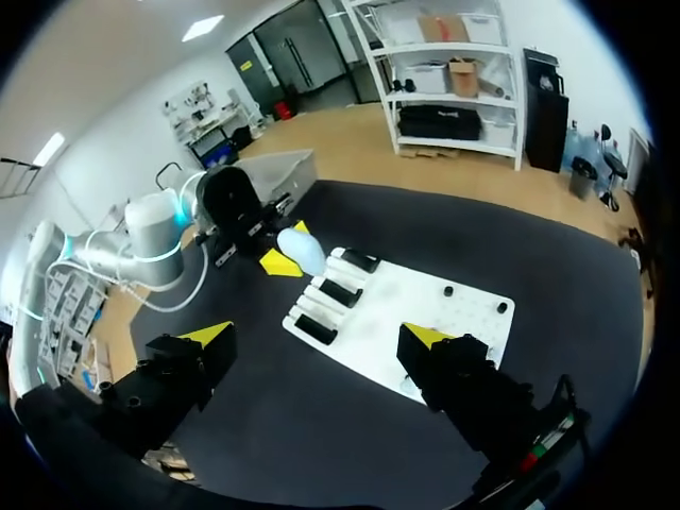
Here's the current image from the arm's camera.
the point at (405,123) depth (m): 1.674
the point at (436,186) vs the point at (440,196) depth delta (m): 1.070
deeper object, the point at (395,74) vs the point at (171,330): point at (395,74)
